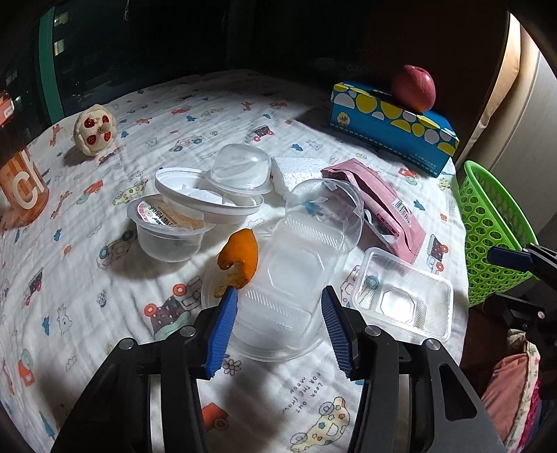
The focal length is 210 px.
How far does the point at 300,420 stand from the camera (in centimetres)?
10.0

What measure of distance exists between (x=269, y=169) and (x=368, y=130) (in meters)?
0.218

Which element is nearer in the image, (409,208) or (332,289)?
(332,289)

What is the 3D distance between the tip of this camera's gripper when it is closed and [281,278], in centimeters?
2.3

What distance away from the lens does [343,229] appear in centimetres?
16.8

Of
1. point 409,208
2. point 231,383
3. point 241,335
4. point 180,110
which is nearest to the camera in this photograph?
point 231,383

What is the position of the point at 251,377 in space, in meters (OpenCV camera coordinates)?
(-0.017, 0.091, 0.116)

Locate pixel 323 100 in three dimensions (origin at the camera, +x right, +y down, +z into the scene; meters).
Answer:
(0.112, -0.335, 0.441)

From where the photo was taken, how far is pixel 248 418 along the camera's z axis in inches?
3.87

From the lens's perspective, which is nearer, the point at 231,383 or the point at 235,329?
the point at 231,383

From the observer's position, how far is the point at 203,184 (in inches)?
7.50

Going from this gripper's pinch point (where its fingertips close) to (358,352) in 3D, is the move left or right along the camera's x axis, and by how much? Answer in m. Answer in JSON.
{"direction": "right", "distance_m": 0.031}

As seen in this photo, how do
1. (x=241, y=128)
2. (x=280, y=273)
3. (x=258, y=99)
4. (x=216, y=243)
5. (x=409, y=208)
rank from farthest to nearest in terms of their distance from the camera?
(x=258, y=99) > (x=241, y=128) > (x=409, y=208) > (x=216, y=243) > (x=280, y=273)

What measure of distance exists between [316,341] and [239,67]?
843 millimetres

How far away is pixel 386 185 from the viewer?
208 mm

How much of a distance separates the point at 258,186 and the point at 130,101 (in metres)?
0.496

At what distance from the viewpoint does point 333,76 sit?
19.19 inches

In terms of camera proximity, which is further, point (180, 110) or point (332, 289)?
point (180, 110)

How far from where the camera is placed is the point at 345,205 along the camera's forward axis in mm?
170

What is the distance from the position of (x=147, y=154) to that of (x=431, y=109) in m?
0.529

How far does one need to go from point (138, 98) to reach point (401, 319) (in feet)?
2.188

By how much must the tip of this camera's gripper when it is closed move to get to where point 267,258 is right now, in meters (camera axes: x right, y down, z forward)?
(-0.008, -0.019, 0.030)

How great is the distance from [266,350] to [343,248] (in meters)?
0.096

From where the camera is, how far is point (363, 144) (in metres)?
0.314

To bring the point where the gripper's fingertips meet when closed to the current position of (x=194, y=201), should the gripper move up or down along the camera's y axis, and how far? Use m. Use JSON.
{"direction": "up", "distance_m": 0.057}

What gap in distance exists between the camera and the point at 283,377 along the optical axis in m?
0.118

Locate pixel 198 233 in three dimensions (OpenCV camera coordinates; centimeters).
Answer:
(-5.4, -0.2, 13.8)
